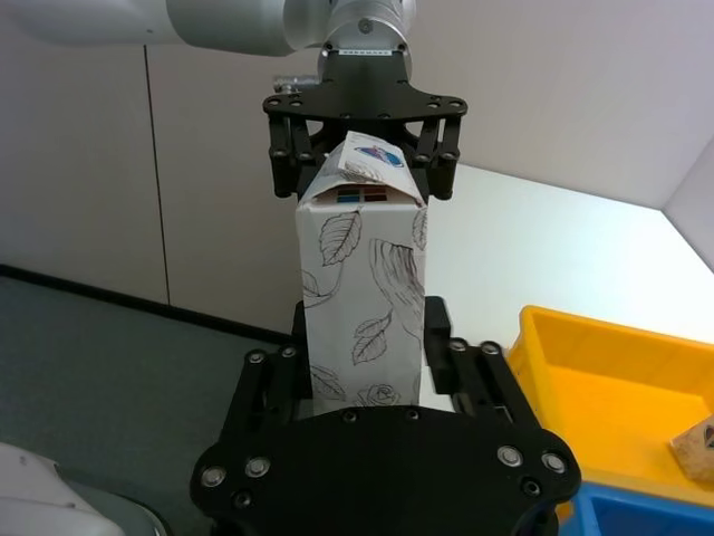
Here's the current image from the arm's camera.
**distance from camera to the surface at (x=398, y=500)?**
about 3.8 inches

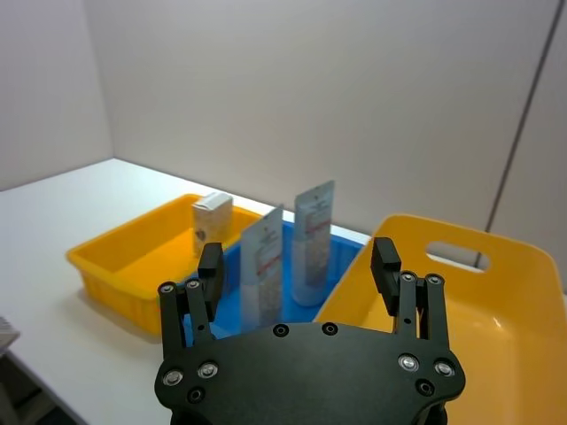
**distance from camera to the surface at (x=99, y=176)?**
about 33.5 inches

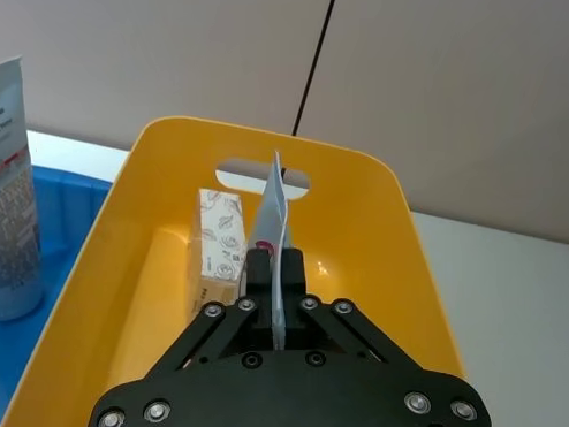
**distance from camera to the surface at (x=186, y=4)?**
about 15.7 inches

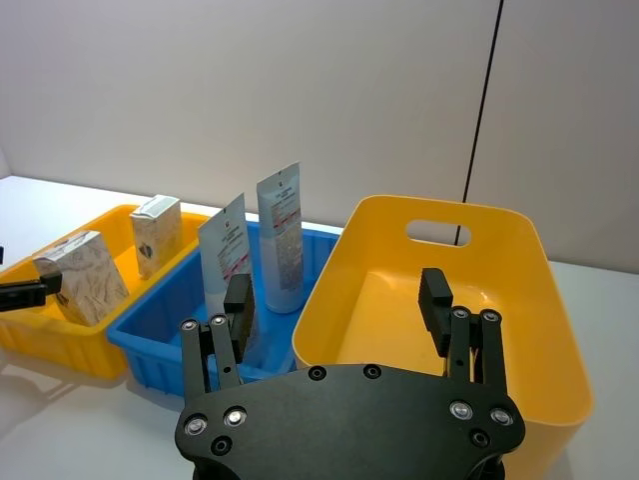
**distance from camera to the surface at (x=448, y=465)?**
about 3.9 inches

